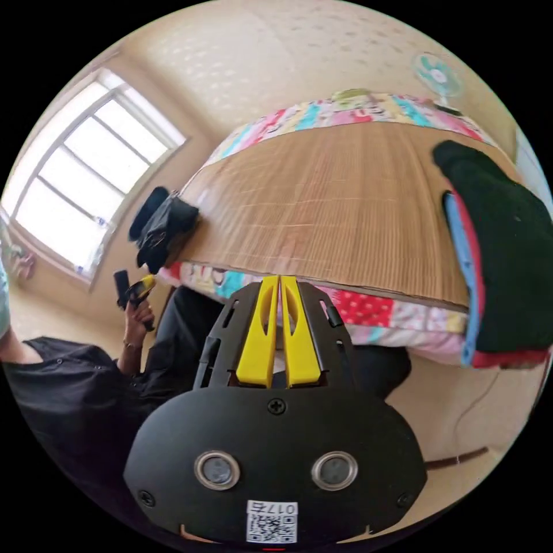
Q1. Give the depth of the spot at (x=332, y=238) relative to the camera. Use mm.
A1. 359

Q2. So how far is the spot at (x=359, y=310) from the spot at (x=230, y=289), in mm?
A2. 333

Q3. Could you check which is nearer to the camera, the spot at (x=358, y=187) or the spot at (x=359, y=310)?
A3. spot at (x=359, y=310)

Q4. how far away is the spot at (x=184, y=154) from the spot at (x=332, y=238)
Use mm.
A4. 2110

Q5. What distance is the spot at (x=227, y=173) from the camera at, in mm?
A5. 790

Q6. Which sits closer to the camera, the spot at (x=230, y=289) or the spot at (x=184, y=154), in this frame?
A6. spot at (x=230, y=289)

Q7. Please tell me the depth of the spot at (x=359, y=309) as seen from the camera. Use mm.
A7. 287

